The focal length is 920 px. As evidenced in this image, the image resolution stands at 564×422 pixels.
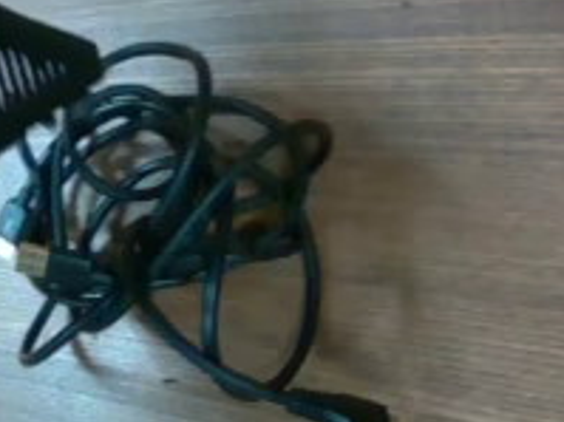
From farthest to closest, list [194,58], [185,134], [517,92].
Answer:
[194,58]
[185,134]
[517,92]

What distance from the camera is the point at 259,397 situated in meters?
0.37

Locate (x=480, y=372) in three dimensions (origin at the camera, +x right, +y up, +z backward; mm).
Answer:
(70, -60, -359)

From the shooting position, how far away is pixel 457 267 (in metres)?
0.37

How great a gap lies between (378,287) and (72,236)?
0.14 meters

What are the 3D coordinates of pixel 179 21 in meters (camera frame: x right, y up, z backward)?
(-0.049, 0.089, -0.444)

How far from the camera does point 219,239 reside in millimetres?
376

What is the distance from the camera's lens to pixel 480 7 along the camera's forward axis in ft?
1.28

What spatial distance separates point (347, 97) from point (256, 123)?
3.9 cm

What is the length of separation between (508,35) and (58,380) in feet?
0.79

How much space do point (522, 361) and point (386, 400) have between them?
0.163 ft

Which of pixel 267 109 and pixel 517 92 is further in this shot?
pixel 267 109

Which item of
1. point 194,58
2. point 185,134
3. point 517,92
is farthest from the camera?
point 194,58

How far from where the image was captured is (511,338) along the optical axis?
0.36 m

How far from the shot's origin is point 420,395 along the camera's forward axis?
0.36 m

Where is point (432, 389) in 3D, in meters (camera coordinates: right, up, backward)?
(0.054, -0.068, -0.364)

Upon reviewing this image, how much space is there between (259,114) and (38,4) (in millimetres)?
152

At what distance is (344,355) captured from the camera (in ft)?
1.24

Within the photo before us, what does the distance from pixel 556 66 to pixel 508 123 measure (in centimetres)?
2.5

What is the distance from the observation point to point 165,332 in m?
0.38

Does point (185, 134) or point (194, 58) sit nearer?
point (185, 134)

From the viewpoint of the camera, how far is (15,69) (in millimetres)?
310
